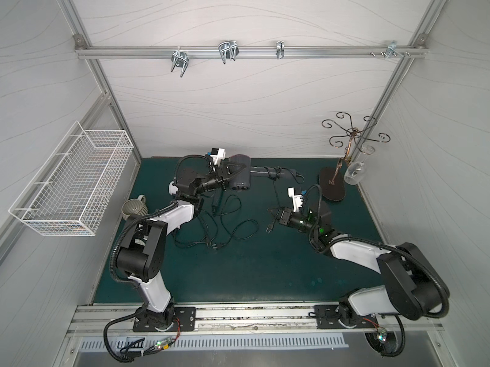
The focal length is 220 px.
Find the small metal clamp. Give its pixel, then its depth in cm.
(280, 50), 80.7 cm
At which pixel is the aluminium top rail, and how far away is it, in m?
(81, 51), 0.778 m
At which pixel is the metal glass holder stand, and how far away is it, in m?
(352, 134), 0.898 m
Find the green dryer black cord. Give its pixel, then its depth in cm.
(258, 224), 96.9 cm
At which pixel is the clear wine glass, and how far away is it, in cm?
(355, 171), 87.0 cm
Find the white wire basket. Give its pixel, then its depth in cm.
(71, 194), 69.7 cm
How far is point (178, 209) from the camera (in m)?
0.628
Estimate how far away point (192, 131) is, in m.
1.152
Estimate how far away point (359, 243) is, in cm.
57.6
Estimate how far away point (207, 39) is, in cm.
80.5
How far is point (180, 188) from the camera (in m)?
0.662
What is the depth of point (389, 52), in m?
0.794
